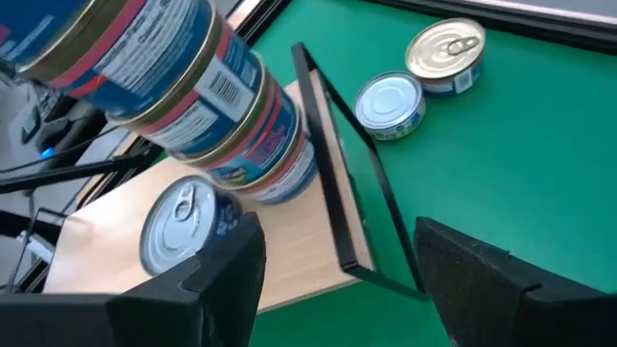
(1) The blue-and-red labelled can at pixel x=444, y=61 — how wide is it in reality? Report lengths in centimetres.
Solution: The blue-and-red labelled can at pixel x=444, y=61: about 8.4 centimetres.
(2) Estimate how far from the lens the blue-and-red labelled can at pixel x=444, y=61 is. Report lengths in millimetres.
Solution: It's 360 millimetres away.
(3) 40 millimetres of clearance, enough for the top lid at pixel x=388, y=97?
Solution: No.
